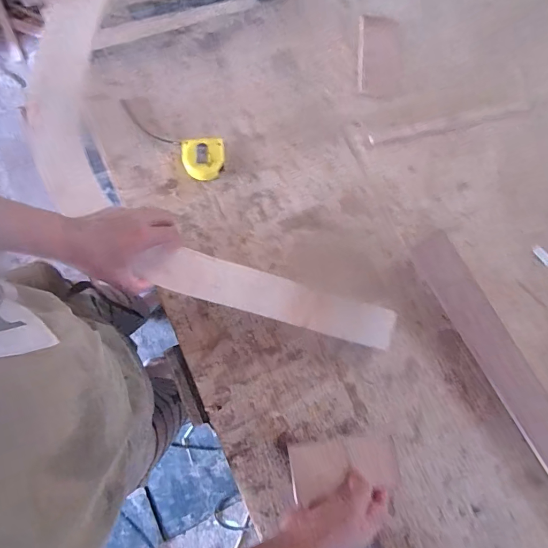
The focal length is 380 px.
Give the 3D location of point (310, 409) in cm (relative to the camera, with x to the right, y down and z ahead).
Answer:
(5.5, 20.7, 58.5)

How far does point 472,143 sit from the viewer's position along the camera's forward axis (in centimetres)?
67.1

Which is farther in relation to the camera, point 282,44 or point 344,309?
point 282,44

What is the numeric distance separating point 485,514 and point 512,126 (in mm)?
636

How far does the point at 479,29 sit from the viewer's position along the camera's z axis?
0.72m

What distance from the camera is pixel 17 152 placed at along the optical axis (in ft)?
4.80

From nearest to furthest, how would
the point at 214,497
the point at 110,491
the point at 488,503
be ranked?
the point at 110,491 → the point at 488,503 → the point at 214,497

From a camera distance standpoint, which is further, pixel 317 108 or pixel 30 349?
pixel 317 108

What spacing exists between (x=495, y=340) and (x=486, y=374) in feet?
0.18

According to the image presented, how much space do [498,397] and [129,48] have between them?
84.2 cm

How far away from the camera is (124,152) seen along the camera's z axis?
0.63m

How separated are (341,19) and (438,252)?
1.534 ft

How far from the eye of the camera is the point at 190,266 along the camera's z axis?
53.5 centimetres

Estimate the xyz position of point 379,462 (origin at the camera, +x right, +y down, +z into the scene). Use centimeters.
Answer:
(14.0, 24.9, 50.5)

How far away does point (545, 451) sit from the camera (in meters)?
0.56

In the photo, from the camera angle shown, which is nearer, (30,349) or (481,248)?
(30,349)

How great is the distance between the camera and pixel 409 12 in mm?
718

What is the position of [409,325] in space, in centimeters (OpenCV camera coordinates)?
(21.5, 8.1, 60.5)

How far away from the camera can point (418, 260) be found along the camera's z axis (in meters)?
0.60

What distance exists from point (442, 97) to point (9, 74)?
5.078 feet

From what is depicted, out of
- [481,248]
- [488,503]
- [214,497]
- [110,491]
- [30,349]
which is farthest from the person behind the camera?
[214,497]

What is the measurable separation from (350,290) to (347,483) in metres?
0.27

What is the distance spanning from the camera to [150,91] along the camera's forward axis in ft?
2.14
